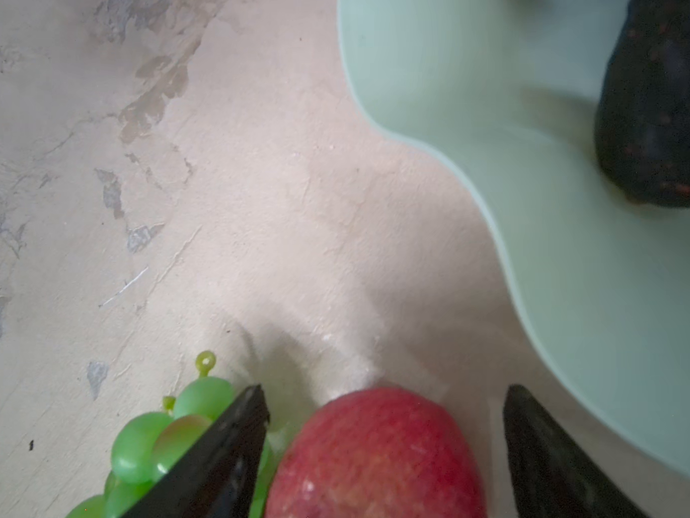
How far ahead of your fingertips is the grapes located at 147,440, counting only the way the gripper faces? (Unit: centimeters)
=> 0.6 centimeters
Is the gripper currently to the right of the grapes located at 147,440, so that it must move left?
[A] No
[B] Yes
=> [B] Yes
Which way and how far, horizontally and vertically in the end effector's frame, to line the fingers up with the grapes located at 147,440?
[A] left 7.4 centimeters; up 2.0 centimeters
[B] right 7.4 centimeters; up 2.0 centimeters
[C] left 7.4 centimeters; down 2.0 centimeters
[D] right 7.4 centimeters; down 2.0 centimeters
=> [C] left 7.4 centimeters; down 2.0 centimeters
